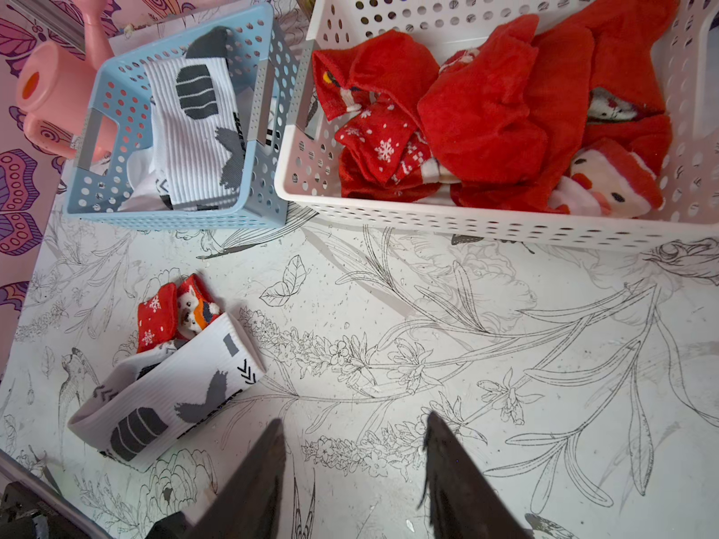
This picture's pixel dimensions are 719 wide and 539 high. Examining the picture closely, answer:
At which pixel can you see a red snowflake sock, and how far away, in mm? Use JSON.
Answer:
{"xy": [158, 316], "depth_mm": 367}

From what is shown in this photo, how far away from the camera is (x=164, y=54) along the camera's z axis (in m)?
0.374

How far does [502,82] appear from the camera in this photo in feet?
0.666

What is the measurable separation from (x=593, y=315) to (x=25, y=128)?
2.285 ft

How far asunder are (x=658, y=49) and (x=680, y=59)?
0.124 ft

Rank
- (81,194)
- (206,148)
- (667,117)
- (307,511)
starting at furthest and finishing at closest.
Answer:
(81,194)
(206,148)
(307,511)
(667,117)

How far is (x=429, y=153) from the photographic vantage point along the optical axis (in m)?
0.259

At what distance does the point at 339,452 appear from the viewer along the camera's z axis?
287mm

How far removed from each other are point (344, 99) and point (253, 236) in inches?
7.04

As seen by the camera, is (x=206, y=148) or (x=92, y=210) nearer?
(x=206, y=148)

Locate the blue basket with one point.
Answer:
[193,217]

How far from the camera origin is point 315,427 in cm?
30.0

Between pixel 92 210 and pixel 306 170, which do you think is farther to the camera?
pixel 92 210

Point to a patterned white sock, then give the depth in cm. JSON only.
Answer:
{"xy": [174, 401], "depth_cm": 33.4}

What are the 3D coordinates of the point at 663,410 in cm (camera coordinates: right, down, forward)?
(20.8, 9.0, 21.4)

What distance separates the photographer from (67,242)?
509 millimetres

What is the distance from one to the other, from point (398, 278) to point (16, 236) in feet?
2.479

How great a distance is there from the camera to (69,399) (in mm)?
440

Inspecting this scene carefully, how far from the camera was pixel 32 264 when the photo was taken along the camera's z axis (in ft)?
1.949

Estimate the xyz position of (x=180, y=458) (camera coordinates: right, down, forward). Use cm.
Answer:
(-20.9, 20.5, 35.3)

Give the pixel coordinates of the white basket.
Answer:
[490,224]
